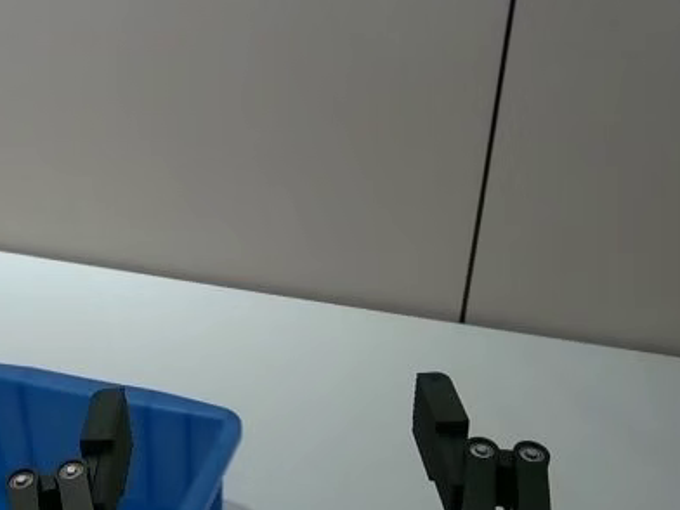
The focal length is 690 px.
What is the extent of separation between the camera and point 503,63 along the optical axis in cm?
49.7

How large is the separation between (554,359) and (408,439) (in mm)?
146

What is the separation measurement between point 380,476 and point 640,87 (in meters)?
0.311

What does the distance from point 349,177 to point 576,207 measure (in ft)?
0.558

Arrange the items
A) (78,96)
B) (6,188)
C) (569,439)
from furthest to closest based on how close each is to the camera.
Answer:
(6,188) → (78,96) → (569,439)

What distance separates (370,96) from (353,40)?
0.142 ft

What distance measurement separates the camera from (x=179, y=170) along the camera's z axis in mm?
570

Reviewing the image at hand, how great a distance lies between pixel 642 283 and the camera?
0.548 meters

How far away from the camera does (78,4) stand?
0.528 m

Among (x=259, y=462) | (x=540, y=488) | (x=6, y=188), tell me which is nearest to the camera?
(x=540, y=488)

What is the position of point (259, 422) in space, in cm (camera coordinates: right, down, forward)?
(-5.3, 11.0, 44.9)

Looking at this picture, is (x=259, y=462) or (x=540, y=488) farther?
(x=259, y=462)

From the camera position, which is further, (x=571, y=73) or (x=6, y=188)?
(x=6, y=188)

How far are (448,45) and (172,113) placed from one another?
8.81 inches

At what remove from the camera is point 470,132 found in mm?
518

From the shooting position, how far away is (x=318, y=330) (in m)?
0.546

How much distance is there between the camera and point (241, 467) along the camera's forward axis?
41.2 centimetres

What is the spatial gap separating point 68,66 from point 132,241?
0.537ft

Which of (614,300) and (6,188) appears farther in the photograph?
(6,188)

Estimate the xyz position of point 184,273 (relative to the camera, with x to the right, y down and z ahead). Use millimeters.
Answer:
(-141, 17, 611)

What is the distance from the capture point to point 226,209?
580 mm

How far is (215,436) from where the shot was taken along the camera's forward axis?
0.345 m

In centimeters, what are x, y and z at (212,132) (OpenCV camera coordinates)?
(-10.5, -10.1, 55.1)
